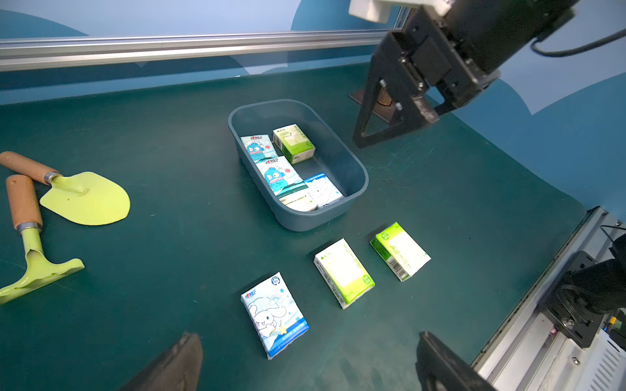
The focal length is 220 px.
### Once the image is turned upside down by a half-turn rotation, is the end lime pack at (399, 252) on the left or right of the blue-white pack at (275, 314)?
Left

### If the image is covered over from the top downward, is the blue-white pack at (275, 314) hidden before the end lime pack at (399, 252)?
No

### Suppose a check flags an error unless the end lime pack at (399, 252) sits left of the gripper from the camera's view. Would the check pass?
No

